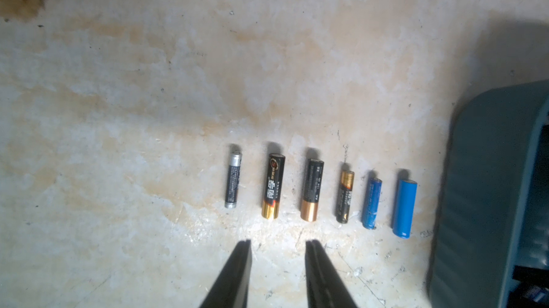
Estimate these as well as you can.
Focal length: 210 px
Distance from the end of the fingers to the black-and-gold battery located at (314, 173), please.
around 7.7 cm
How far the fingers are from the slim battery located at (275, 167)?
around 7.1 cm
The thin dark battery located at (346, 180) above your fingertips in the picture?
yes
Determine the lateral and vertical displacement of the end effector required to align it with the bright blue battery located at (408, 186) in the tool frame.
right by 10.9 cm, then down by 3.2 cm
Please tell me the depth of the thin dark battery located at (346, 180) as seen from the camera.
around 17.5 cm
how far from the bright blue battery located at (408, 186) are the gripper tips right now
around 13.8 cm
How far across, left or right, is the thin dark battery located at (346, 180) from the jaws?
right by 5.3 cm
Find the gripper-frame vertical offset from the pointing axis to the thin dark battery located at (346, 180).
down by 2.4 cm
